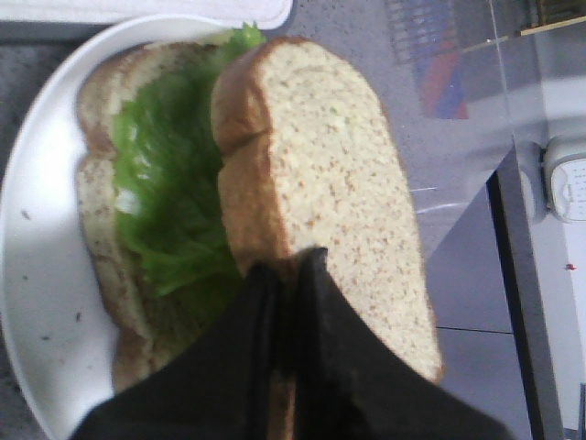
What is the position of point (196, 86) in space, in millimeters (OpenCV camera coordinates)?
(-36, -42, 168)

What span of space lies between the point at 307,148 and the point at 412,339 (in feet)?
0.290

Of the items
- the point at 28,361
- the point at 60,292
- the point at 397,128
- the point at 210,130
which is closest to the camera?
the point at 28,361

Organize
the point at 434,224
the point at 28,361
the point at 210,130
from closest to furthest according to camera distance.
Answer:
the point at 28,361
the point at 210,130
the point at 434,224

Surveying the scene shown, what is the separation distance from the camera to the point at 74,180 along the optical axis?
149mm

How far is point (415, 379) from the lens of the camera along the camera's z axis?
7.2 cm

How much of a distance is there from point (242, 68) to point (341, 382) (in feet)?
0.307

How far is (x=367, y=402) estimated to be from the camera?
6.2 cm

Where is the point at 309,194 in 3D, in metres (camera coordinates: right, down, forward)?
(0.005, -0.001, 0.133)

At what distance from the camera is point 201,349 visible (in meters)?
0.078

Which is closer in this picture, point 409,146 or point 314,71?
point 314,71

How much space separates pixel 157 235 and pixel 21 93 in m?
0.061

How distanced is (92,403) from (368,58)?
0.307 metres

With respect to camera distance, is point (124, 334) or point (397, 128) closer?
point (124, 334)

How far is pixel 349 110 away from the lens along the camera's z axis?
0.525 ft

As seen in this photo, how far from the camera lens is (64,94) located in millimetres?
141

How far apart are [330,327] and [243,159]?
0.057m

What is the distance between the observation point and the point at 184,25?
177 millimetres

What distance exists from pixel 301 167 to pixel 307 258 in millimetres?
27

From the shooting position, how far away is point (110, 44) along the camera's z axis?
0.489ft

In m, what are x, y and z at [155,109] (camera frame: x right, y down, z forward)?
(-0.047, -0.031, 0.153)

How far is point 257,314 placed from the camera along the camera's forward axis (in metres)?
0.093

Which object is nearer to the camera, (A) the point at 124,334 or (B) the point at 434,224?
(A) the point at 124,334
